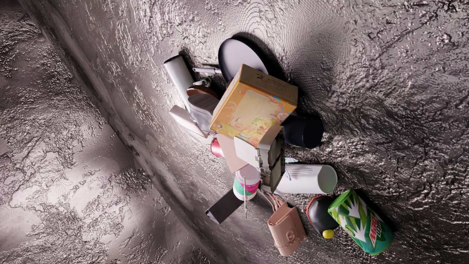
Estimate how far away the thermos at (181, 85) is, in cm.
114.8
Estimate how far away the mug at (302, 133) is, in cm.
80.7
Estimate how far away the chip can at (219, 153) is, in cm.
112.7
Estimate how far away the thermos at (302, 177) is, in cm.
92.0
